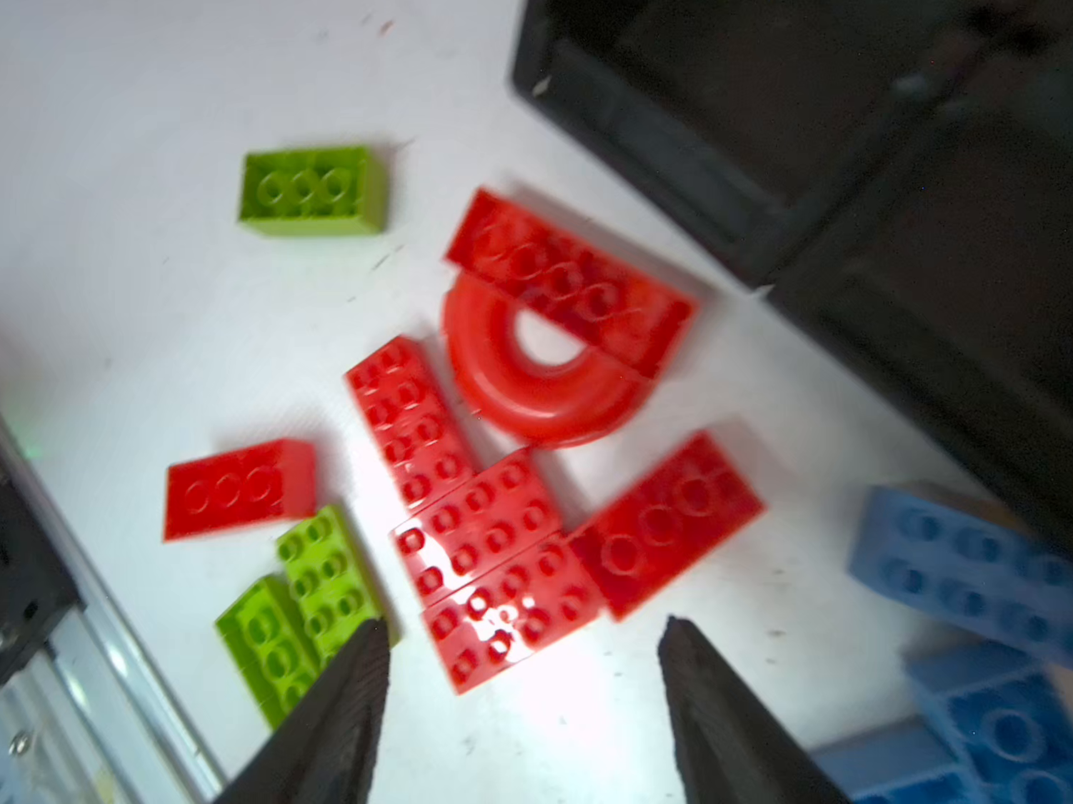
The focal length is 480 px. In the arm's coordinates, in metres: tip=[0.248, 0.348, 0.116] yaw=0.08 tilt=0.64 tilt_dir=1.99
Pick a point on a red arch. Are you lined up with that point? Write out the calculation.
Red arch: pixel (529, 391)
Going straight down, the gripper lands at: (576, 553)
Offset right in the image ≈ -0.020 m
Offset up in the image ≈ 0.056 m
Image right, in the arm's axes = (cos(yaw), sin(yaw)) = (cos(0.08), sin(0.08)) = (0.997, 0.080)
Image up, in the arm's axes = (-sin(yaw), cos(yaw)) = (-0.080, 0.997)
Move = offset right × image right + offset up × image up = -0.020 × (0.997, 0.080) + 0.056 × (-0.080, 0.997) = (-0.024, 0.054) m
Target = tip + move = (0.248, 0.348) + (-0.024, 0.054) = (0.224, 0.402) m
Length of the move = √((-0.024)² + 0.054²) = 0.059 m
Lined up (within 0.02 m)? 0.059 ≥ 0.02, so no
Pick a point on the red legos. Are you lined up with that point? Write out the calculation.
Red legos: pixel (497, 577)
Going straight down, the gripper lands at: (576, 553)
Offset right in the image ≈ -0.030 m
Offset up in the image ≈ -0.010 m
Image right, in the arm's axes = (cos(yaw), sin(yaw)) = (cos(0.08), sin(0.08)) = (0.997, 0.080)
Image up, in the arm's axes = (-sin(yaw), cos(yaw)) = (-0.080, 0.997)
Move = offset right × image right + offset up × image up = -0.030 × (0.997, 0.080) + (-0.010) × (-0.080, 0.997) = (-0.029, -0.012) m
Target = tip + move = (0.248, 0.348) + (-0.029, -0.012) = (0.219, 0.336) m
Length of the move = √((-0.029)² + (-0.012)²) = 0.031 m
Lined up (within 0.02 m)? 0.031 ≥ 0.02, so no
